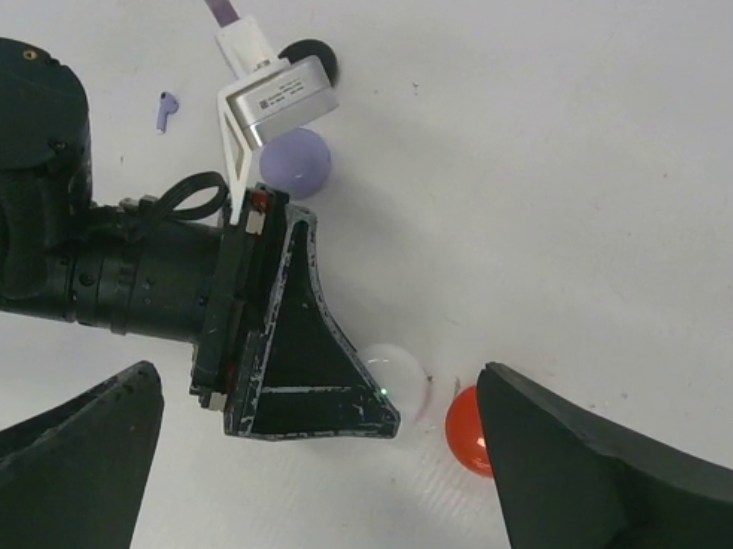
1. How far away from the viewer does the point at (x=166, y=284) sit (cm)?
Approximately 23.3 cm
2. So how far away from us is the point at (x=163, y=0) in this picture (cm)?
Approximately 51.6 cm
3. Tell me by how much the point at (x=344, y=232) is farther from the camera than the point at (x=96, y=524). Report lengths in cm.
Approximately 28.1 cm
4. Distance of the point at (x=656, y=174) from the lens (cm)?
Approximately 35.0 cm
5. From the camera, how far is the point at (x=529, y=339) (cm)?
Approximately 32.9 cm
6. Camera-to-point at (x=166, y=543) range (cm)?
Approximately 32.9 cm
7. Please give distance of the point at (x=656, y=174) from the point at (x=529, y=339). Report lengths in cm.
Approximately 12.4 cm
